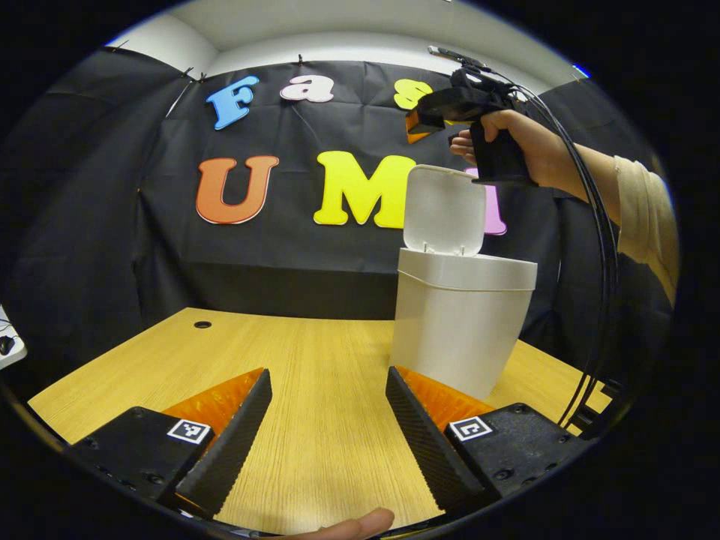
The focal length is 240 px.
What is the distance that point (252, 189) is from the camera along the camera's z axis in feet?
2.222

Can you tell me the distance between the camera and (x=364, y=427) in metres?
0.266

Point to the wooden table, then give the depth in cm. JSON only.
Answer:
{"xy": [304, 360], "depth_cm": 44.7}

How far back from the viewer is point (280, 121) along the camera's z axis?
26.95 inches

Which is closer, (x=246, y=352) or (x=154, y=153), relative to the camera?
(x=246, y=352)

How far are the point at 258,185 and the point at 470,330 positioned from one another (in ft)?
2.406

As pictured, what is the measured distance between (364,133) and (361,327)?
0.748 m

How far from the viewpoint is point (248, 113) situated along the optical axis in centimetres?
65.5

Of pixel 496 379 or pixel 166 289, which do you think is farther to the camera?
pixel 166 289

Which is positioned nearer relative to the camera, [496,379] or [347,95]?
[496,379]

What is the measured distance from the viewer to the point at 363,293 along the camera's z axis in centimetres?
73.9

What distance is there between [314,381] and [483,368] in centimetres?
28.3

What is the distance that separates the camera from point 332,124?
0.712m

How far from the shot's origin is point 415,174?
1.338 feet

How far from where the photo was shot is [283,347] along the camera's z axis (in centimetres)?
49.2

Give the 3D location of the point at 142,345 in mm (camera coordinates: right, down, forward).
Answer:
(-471, 190, 340)

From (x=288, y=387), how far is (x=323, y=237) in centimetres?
50.8

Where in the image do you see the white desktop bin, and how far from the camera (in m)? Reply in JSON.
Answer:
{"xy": [463, 330], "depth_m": 0.281}

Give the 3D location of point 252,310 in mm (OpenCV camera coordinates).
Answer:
(-337, 144, 693)
